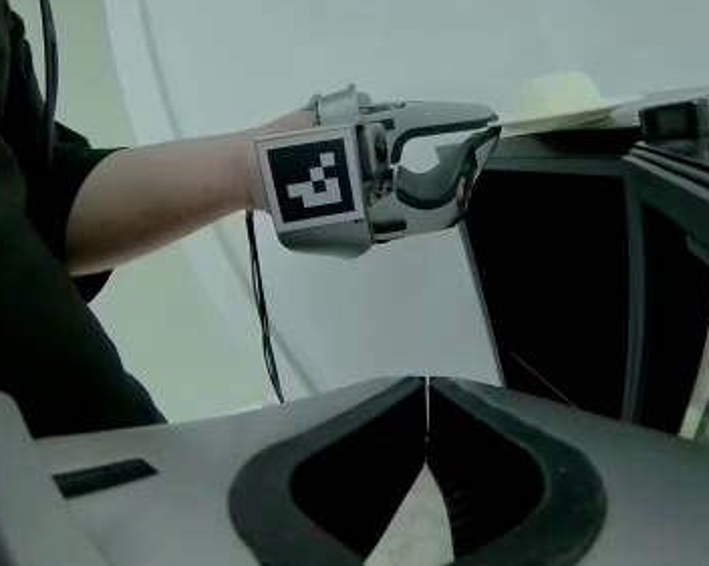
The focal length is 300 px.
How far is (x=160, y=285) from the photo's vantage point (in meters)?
0.859

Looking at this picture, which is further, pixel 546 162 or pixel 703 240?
pixel 546 162

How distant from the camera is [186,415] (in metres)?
1.068

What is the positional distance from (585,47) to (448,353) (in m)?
0.946

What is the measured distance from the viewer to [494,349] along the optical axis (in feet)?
1.728

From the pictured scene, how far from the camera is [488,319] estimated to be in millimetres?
491

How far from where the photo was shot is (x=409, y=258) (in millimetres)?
809

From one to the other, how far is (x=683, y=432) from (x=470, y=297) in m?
0.794

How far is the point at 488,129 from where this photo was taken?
0.670 ft

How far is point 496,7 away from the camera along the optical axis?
542 mm

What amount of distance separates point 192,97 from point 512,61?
2.722 ft

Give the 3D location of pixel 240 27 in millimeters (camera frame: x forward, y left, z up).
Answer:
(569, 302, 577)

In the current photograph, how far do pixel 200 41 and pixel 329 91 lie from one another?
0.344m

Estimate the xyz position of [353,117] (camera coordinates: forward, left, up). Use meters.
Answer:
(0.190, 0.004, 0.112)

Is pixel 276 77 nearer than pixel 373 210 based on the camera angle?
No

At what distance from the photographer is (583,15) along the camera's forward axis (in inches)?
15.19

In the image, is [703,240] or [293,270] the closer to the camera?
[703,240]

